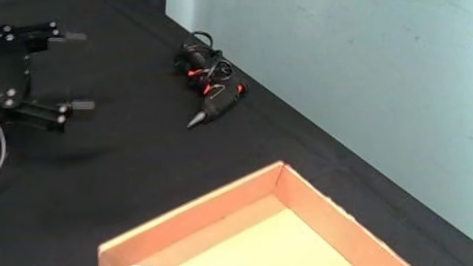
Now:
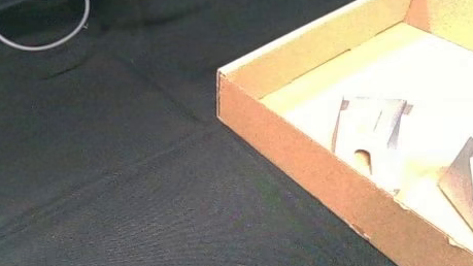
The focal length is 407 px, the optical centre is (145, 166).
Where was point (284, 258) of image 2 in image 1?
out of view
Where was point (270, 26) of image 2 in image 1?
[166, 179]
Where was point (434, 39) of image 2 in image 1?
[289, 214]
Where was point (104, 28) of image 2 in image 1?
[22, 157]
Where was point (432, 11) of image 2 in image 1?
[290, 193]
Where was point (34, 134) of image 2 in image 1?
out of view
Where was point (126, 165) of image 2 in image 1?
out of view
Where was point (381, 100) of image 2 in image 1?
out of view
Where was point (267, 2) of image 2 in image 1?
[170, 151]
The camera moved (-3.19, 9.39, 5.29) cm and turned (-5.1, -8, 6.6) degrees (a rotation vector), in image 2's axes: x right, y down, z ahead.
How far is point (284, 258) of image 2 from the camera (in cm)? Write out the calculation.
Match in image 1: out of view, so can't triangulate
Estimated depth ≈ 21.0 cm
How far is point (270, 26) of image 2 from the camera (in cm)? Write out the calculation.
Match in image 1: (166, 179)
Lens distortion: small
Corrected for the turn = (166, 179) rotated by (5.1, 8, -6.6) degrees = (223, 137)
Shift in y = 137 − 26 = 111 px
Pixels from centre = 137 − 166 = -29 px
Depth = (focal length × move down − pixels from centre × move ahead) / shift = (407 × 9.39 − (-29) × 5.29) / 111 = (3821.73 − (-153.41)) / 111 = 3975.14 / 111 = 35.8 cm
